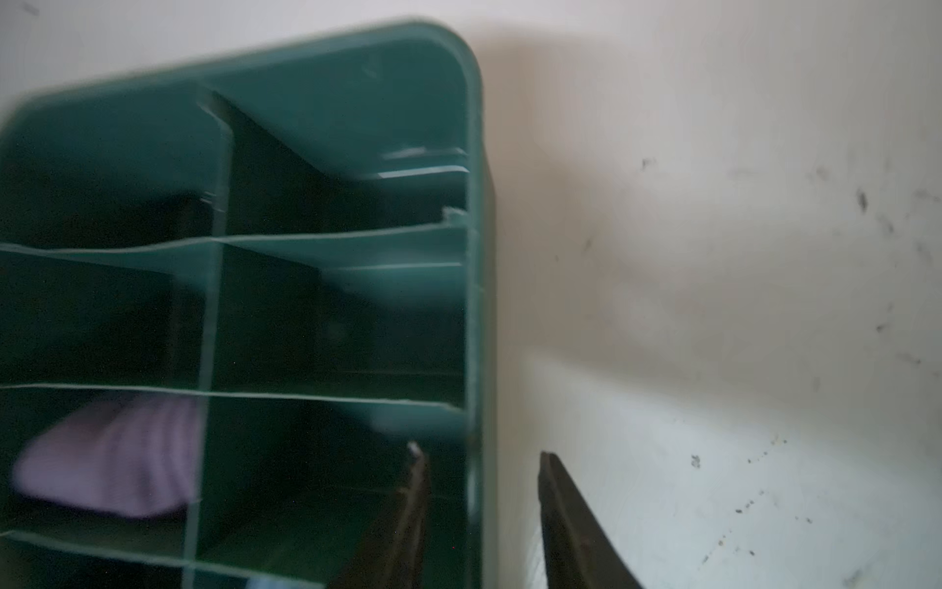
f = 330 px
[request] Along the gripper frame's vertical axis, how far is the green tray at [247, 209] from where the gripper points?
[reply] You'd move 4.8 cm up.
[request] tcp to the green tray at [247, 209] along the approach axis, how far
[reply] Roughly 9.4 cm ahead of the tips.
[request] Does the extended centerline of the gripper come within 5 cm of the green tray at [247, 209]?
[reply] no
